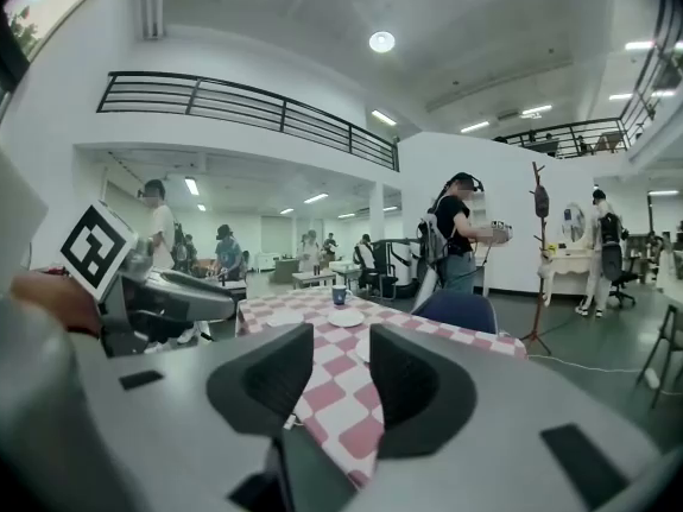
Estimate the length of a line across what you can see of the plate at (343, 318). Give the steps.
Physical span ≈ 14.9 cm
Edge pixels: (328, 318), (364, 318)
Apparent span = 364 - 328 = 36 px
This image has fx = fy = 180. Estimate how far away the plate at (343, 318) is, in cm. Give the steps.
Depth = focal length * physical span / apparent span = 180 * 14.9 / 36 = 74.5 cm
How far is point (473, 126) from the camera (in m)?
4.06
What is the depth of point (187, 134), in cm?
180.2
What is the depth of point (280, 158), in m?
2.63
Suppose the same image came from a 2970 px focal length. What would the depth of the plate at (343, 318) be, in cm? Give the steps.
Depth = focal length * physical span / apparent span = 2970 * 14.9 / 36 = 1229.2 cm
